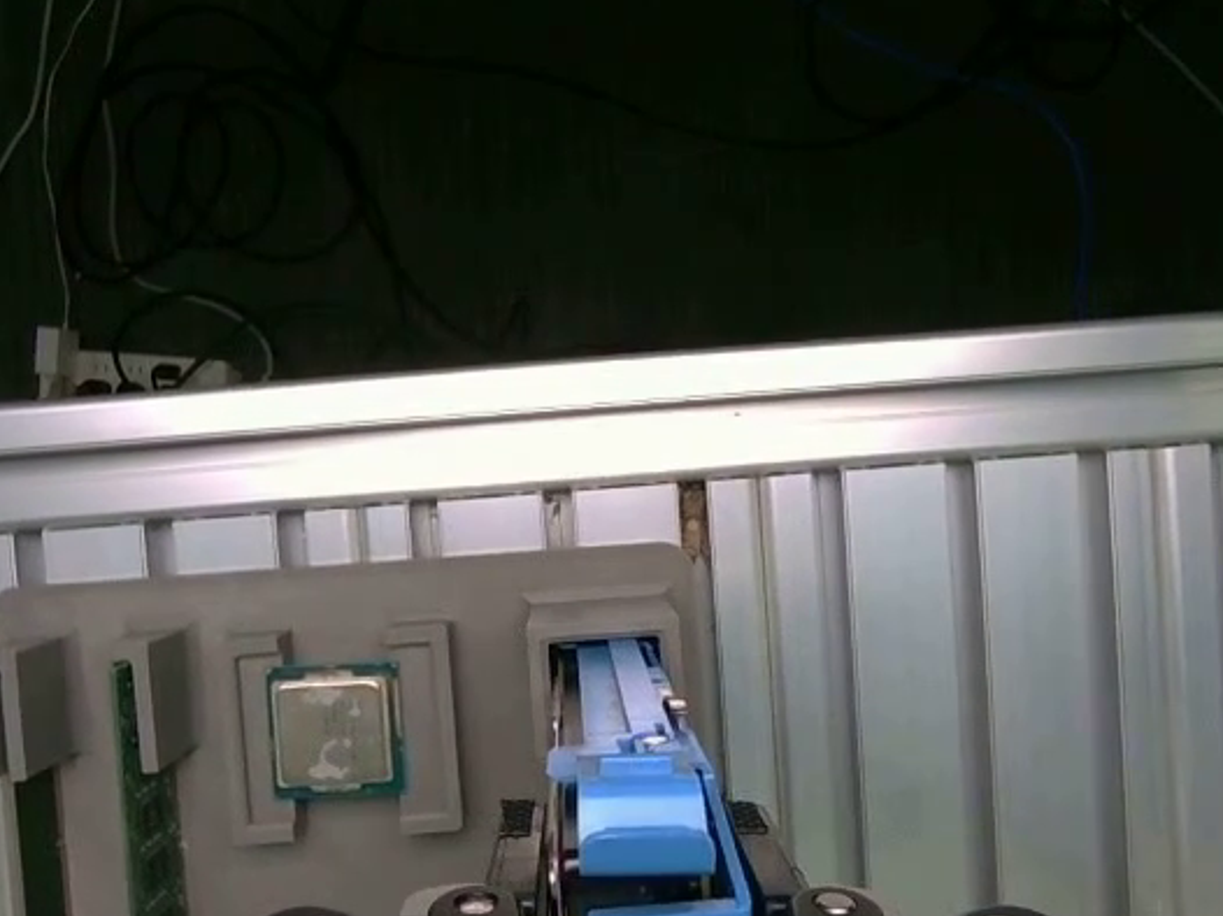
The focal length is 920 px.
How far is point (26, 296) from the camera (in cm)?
112.1
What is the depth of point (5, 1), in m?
1.114
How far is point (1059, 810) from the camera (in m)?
0.276
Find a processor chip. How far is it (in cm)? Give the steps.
Position in the image: (335, 733)
Opposite edges: (332, 668), (338, 794)
Size in the image = √((338 - 332)² + (794 - 668)²) = 126 px
Physical size ≈ 3.6 cm
Distance = focal length · physical size / size in the image = 920 · 3.6 / 126 = 26.3 cm
